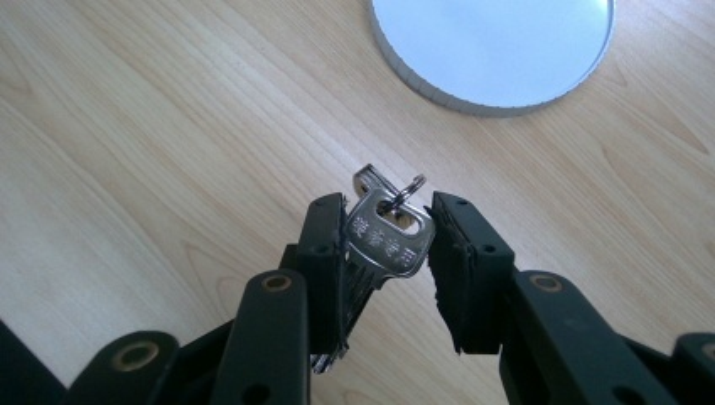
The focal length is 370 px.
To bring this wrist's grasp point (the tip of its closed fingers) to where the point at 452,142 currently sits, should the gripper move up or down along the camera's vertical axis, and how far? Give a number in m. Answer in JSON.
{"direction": "up", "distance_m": 0.046}

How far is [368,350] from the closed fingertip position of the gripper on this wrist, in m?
0.13

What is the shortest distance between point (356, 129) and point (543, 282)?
0.598 feet

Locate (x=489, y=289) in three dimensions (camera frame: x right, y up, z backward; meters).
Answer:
(0.027, -0.018, -0.075)

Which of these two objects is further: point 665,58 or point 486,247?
point 665,58

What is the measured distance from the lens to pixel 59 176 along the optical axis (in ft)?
0.73

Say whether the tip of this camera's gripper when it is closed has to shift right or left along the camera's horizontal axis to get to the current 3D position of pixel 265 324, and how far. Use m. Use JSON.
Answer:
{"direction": "left", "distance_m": 0.023}

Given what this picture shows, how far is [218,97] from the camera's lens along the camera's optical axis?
23.6 cm

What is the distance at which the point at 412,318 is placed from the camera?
0.22m

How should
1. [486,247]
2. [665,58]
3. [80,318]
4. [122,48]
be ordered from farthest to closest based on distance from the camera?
[665,58], [122,48], [80,318], [486,247]

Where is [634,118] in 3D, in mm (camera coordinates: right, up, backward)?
(192, 57, -251)

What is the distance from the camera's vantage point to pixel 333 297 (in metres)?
0.08

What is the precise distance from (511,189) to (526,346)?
0.623ft

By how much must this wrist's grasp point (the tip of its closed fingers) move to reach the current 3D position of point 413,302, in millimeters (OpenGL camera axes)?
(26, -55, -111)

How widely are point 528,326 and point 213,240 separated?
0.649 ft

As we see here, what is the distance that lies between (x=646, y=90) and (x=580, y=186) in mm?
89

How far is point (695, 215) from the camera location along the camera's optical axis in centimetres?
24.3

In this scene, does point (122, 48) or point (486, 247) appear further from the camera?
point (122, 48)

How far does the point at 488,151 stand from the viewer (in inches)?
9.50

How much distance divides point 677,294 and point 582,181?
9.3 centimetres

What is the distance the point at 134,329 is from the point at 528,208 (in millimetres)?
253

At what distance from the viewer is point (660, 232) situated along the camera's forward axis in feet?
0.79

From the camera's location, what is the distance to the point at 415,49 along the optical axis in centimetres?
23.4

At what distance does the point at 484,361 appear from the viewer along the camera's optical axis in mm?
220

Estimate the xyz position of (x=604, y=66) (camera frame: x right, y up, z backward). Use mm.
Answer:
(174, 95, -256)

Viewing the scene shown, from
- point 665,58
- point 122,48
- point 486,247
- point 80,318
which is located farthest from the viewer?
point 665,58

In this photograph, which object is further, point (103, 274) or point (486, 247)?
point (103, 274)
